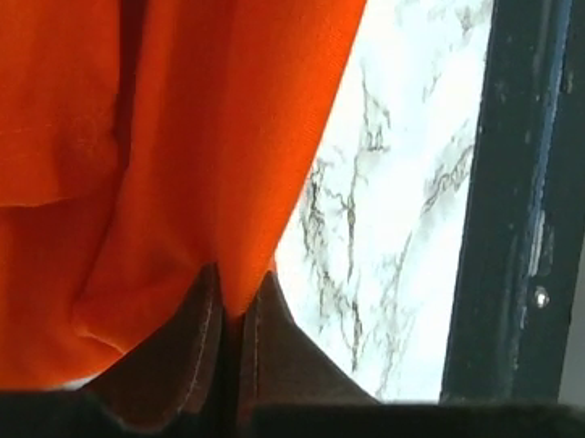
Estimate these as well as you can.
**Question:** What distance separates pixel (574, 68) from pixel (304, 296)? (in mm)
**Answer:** The straight-line distance between pixel (574, 68) and pixel (304, 296) is 209 millimetres.

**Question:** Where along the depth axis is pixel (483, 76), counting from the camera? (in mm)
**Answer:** Along the camera's viewing axis, pixel (483, 76) is 286 millimetres out.

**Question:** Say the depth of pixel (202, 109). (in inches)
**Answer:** Pixel (202, 109) is at a depth of 6.0 inches.

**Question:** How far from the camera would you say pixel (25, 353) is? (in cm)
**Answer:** Pixel (25, 353) has a depth from the camera of 15.5 centimetres.

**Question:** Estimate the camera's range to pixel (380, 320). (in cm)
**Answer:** The camera is separated from pixel (380, 320) by 26.6 centimetres.

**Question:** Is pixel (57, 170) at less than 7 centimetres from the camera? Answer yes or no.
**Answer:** no

